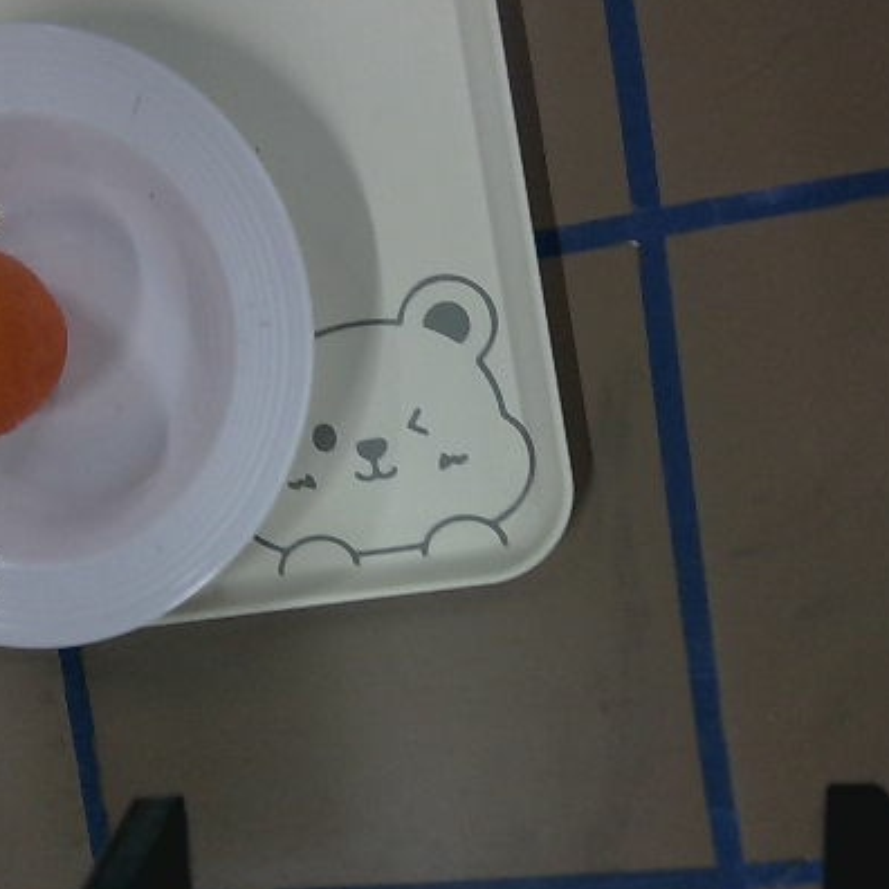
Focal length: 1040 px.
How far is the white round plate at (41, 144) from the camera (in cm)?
37.7
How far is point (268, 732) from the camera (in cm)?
40.7
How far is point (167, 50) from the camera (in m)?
0.386
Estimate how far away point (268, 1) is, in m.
0.377
